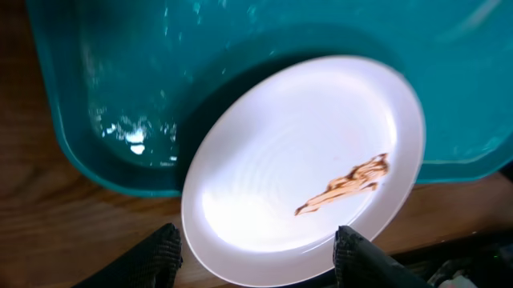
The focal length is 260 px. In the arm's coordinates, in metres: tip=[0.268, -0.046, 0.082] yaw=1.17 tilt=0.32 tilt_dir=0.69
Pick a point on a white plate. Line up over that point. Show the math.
White plate: pixel (330, 114)
Spot straight below the gripper: (219, 129)
Offset right in the image ≈ 0.084 m
Offset up in the image ≈ -0.009 m (as if seen from straight overhead; perspective puts the point's pixel above the landing spot)
Image right, in the arm's axes = (cos(yaw), sin(yaw)) = (cos(1.17), sin(1.17)) = (0.390, 0.921)
Image up, in the arm's axes = (-sin(yaw), cos(yaw)) = (-0.921, 0.390)
Move = offset right · image right + offset up · image up = 0.084 · (0.390, 0.921) + (-0.009) · (-0.921, 0.390) = (0.041, 0.074) m
Target = tip + move = (0.268, -0.046) + (0.041, 0.074) = (0.309, 0.028) m
Length of the move = √(0.041² + 0.074²) = 0.085 m
Lined up before moving (within 0.02 m)? 0.085 ≥ 0.02, so no
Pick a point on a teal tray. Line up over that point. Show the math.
Teal tray: pixel (152, 62)
Spot straight below the gripper: (219, 129)
Offset right in the image ≈ -0.031 m
Offset up in the image ≈ 0.039 m
Image right, in the arm's axes = (cos(yaw), sin(yaw)) = (cos(1.17), sin(1.17)) = (0.390, 0.921)
Image up, in the arm's axes = (-sin(yaw), cos(yaw)) = (-0.921, 0.390)
Move = offset right · image right + offset up · image up = -0.031 · (0.390, 0.921) + 0.039 · (-0.921, 0.390) = (-0.048, -0.013) m
Target = tip + move = (0.268, -0.046) + (-0.048, -0.013) = (0.220, -0.059) m
Length of the move = √((-0.048)² + (-0.013)²) = 0.050 m
Lined up before moving (within 0.02 m)? 0.050 ≥ 0.02, so no
